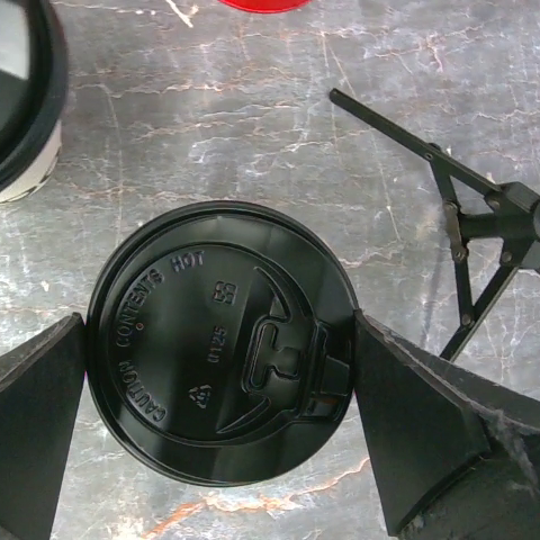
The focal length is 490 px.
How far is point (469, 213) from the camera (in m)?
0.278
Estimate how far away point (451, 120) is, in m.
0.292
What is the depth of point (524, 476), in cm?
6.3
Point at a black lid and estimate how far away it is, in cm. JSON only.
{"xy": [224, 304], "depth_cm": 14.1}
